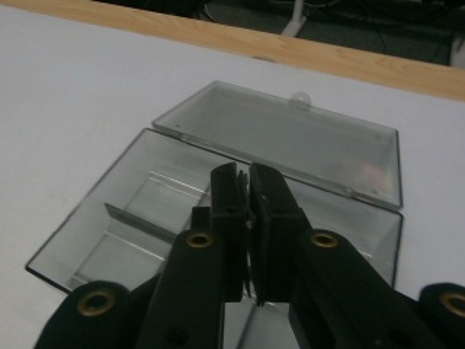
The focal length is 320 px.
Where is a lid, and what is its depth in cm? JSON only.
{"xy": [333, 150], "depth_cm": 27.7}
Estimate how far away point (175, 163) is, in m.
0.265
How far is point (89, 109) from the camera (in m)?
0.321
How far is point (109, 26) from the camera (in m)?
0.449
